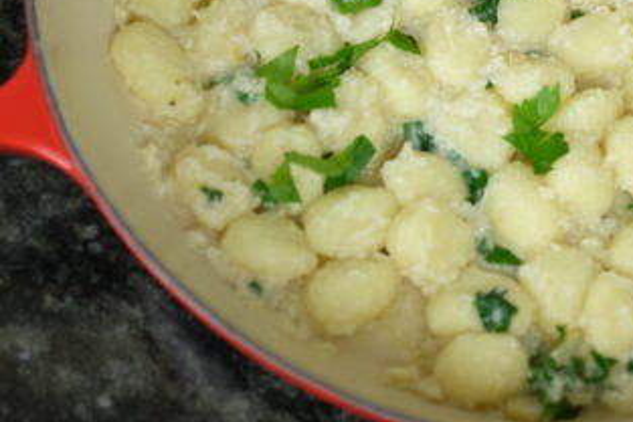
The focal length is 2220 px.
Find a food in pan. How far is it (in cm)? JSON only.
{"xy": [543, 53], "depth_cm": 62.4}
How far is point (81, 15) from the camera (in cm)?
58.8
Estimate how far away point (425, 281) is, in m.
0.579
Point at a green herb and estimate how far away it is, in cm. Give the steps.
Location: (322, 166)
Endpoints: (257, 192), (375, 150)
Span in pixels = √((375 - 257)² + (192 - 150)²) = 125 px
Real span ≈ 3.3 cm
Distance from the camera = focal length · real span / span in pixels = 2220 · 3.3 / 125 = 58.6 cm
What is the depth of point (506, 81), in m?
0.607
